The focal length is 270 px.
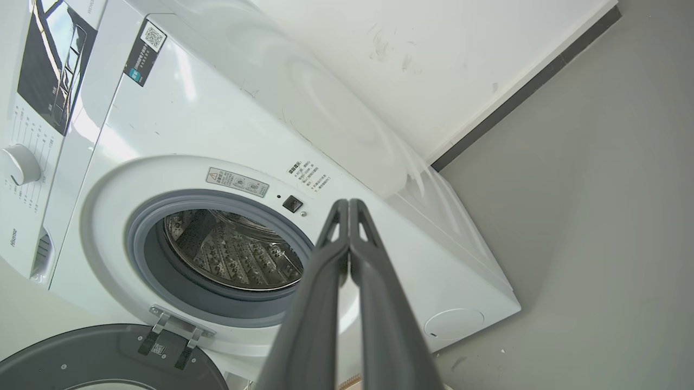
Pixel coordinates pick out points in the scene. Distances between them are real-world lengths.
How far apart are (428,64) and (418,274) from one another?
26.50 inches

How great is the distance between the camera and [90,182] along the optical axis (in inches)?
14.27

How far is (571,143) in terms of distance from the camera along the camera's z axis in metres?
0.644

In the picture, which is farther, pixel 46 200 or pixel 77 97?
pixel 46 200

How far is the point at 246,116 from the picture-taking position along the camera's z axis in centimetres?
30.1

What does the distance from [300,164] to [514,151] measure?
0.712 meters

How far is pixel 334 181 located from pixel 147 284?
0.438m

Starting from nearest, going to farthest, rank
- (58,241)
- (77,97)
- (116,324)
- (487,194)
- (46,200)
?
(77,97) < (46,200) < (58,241) < (116,324) < (487,194)

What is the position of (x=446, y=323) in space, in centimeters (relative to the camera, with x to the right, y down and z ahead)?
(19.3, 25.6, 51.3)

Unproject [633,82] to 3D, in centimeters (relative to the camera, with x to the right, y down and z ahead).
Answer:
(67.7, -25.6, 59.8)

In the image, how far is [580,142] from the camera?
0.627 m

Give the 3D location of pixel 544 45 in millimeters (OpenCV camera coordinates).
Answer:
(590, -433, 781)

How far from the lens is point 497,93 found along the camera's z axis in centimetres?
85.9

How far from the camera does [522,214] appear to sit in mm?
641

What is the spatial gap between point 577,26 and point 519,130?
333mm

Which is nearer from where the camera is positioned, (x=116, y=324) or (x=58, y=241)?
(x=58, y=241)

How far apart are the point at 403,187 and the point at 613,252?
1.259ft

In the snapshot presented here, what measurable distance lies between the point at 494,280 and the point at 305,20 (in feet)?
2.720

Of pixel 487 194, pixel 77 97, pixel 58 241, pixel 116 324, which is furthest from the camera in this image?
pixel 487 194

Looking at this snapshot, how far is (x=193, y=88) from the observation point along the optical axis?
0.287 meters

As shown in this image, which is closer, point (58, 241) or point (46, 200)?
point (46, 200)

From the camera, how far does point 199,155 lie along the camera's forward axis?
1.084 feet

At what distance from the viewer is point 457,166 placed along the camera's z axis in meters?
0.954
